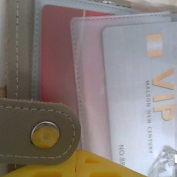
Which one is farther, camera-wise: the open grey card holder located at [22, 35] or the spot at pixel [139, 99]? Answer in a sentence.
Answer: From the camera's viewpoint, the farther of the open grey card holder located at [22, 35] and the spot at pixel [139, 99] is the spot at pixel [139, 99].
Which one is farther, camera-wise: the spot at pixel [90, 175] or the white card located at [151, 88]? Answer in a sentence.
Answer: From the camera's viewpoint, the farther of the spot at pixel [90, 175] and the white card located at [151, 88] is the white card located at [151, 88].
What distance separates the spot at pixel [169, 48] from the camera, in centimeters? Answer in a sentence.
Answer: The distance from the camera to the spot at pixel [169, 48] is 10.6 centimeters.
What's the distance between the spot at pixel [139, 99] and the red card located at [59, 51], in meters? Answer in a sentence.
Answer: The spot at pixel [139, 99] and the red card located at [59, 51] sit about 0.046 meters from each other.
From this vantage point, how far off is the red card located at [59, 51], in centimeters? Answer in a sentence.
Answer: The red card located at [59, 51] lies at roughly 8.7 centimeters from the camera.
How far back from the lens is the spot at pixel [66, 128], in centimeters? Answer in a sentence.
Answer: The camera is separated from the spot at pixel [66, 128] by 6.9 centimeters.
